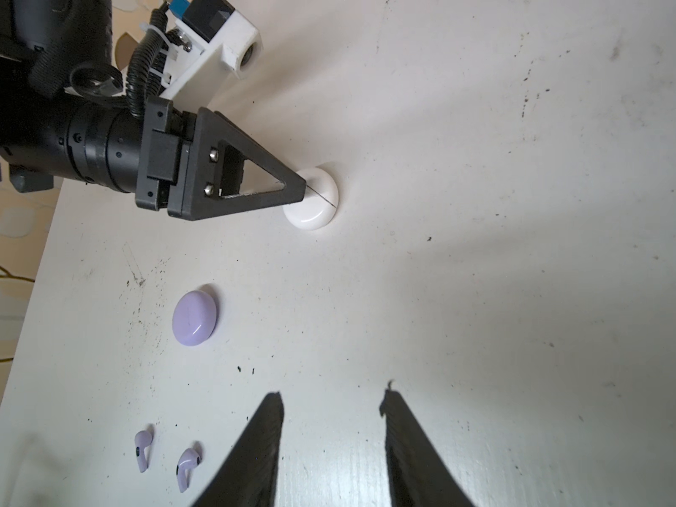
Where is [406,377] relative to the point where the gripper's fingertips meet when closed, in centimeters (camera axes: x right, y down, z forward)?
(4.8, 2.8, 9.3)

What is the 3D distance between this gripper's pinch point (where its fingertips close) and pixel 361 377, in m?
0.113

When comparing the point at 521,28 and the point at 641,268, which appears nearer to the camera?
the point at 641,268

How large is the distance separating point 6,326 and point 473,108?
32.00 inches

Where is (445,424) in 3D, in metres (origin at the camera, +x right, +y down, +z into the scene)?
(0.063, 0.095, 0.173)

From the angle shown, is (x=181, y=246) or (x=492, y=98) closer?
(x=492, y=98)

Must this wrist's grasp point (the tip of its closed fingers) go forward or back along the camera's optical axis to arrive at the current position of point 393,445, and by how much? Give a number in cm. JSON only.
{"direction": "back", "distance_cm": 2.6}

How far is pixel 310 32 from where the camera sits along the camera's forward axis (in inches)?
12.50

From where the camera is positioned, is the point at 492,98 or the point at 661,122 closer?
the point at 661,122

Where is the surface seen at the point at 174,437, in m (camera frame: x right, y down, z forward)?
(-0.154, 0.161, 0.267)

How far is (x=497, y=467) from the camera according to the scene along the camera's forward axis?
0.158 meters

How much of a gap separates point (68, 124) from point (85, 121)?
10 mm

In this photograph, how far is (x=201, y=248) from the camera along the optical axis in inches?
12.36

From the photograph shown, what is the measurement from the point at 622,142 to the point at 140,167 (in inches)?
11.20

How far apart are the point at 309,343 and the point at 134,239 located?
31.3cm

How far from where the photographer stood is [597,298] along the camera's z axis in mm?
156

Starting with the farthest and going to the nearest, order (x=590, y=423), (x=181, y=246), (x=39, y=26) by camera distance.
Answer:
(x=181, y=246), (x=39, y=26), (x=590, y=423)

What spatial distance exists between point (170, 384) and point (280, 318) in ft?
0.474

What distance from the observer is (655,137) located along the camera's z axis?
160mm

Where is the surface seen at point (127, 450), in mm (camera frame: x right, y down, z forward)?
(-216, 189, 292)

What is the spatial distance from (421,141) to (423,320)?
128mm

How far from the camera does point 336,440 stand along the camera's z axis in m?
0.200

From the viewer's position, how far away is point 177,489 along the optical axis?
0.252 metres

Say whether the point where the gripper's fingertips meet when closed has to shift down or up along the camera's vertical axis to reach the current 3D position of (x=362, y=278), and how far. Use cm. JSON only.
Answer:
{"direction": "up", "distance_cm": 3.0}

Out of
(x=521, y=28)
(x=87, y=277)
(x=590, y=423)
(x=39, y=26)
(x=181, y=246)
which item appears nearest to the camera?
(x=590, y=423)

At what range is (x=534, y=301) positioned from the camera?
0.550ft

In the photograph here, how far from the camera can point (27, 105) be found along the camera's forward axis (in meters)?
0.181
